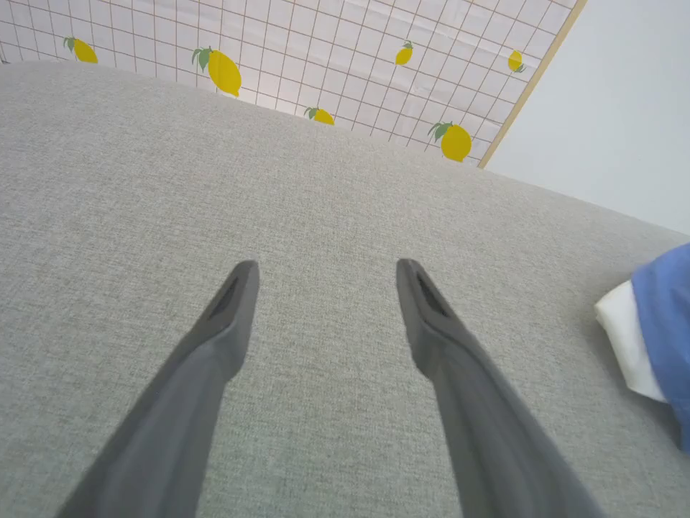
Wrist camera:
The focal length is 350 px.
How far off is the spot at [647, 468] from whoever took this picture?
17.9cm.
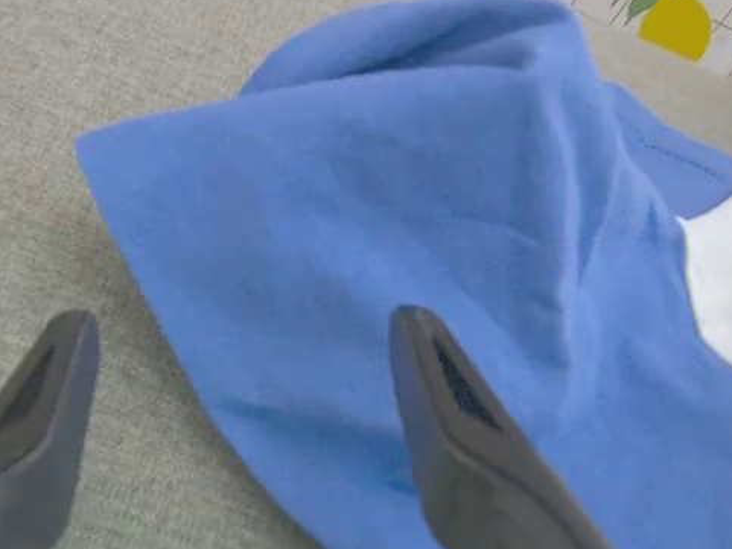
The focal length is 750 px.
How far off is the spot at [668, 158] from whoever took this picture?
25.4cm.
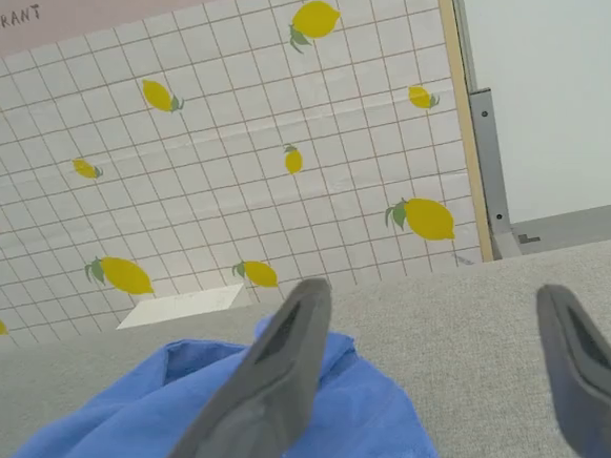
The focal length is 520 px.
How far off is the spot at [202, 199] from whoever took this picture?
98.1cm.
